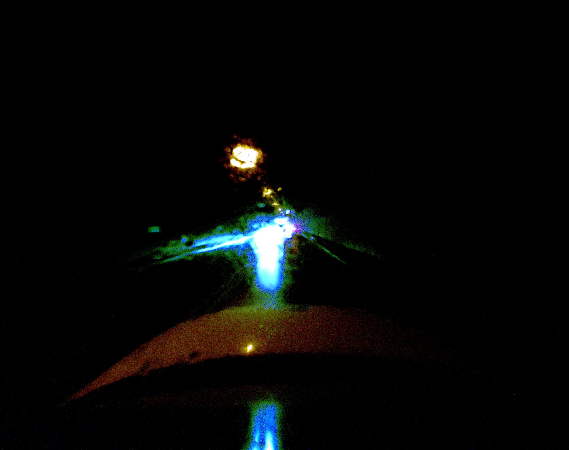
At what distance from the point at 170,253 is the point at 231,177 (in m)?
6.49

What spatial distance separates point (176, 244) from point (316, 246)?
9003 millimetres

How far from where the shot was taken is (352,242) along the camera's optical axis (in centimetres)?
1183

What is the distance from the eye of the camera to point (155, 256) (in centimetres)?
1038

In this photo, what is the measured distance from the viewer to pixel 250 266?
8009 mm

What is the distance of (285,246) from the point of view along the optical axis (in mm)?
28602

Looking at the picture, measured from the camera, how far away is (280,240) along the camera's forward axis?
28675 mm

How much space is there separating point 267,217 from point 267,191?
168 ft

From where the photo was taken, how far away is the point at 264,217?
2833 inches

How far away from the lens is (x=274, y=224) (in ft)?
110

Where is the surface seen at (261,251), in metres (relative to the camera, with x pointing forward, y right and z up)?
(12.30, -1.57, -1.60)

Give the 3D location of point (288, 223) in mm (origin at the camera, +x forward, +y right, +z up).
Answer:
(28726, 20, 15)

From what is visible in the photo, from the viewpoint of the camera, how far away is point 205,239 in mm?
16430

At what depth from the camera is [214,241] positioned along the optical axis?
1853cm

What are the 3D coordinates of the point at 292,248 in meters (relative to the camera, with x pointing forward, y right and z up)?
(28.65, 0.47, -3.29)
